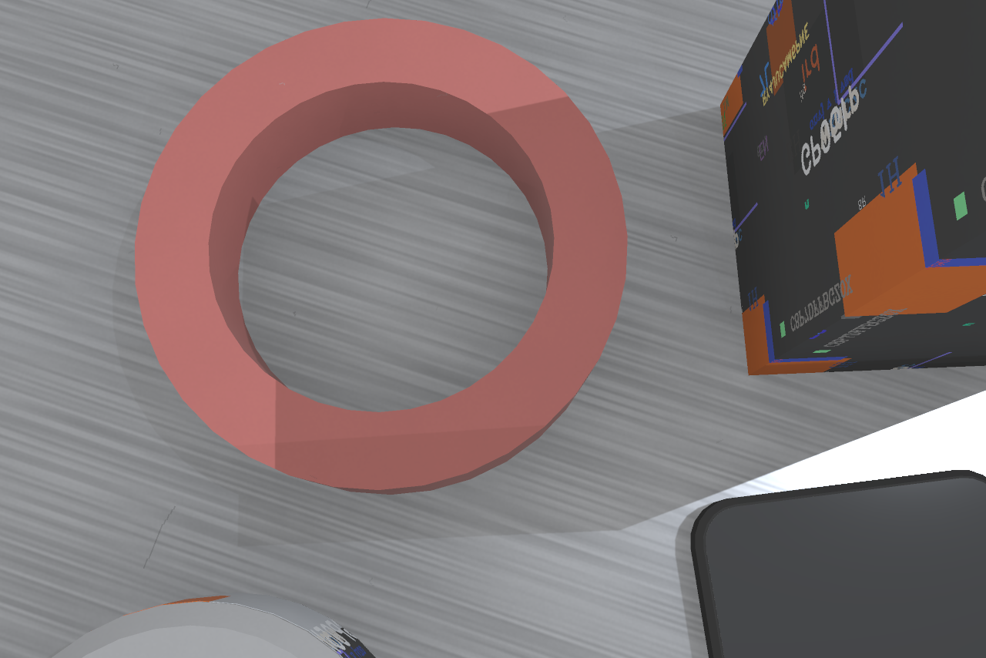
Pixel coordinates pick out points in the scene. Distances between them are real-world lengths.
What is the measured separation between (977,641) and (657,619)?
0.07 m

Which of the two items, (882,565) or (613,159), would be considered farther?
(613,159)

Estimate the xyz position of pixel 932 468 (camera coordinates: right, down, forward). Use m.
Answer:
(0.103, 0.033, 0.213)

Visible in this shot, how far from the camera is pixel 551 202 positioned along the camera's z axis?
202 mm

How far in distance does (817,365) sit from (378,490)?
0.337 ft

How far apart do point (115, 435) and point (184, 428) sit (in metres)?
0.02

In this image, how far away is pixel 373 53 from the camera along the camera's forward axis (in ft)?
0.69

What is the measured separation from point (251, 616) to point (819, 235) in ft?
0.42

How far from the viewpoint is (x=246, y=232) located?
22.5 centimetres

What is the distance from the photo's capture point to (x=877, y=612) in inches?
7.79

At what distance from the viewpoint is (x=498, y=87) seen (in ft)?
0.68

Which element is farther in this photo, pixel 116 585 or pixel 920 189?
pixel 116 585

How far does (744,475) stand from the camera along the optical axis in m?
0.21

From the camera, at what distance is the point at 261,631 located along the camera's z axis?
0.17 metres

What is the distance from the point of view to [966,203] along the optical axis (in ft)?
0.38

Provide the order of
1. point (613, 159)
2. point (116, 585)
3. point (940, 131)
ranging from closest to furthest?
point (940, 131) → point (116, 585) → point (613, 159)

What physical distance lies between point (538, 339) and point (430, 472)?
3.6cm

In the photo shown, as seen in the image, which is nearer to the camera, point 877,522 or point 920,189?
point 920,189

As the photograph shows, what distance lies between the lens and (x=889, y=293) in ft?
0.47

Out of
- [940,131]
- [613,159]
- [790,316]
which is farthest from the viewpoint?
[613,159]

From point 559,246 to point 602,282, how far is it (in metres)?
0.01

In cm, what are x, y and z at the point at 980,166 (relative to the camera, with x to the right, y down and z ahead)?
(6.1, -2.0, 11.3)

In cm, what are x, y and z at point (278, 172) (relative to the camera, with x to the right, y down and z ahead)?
(-5.3, -3.9, 22.6)
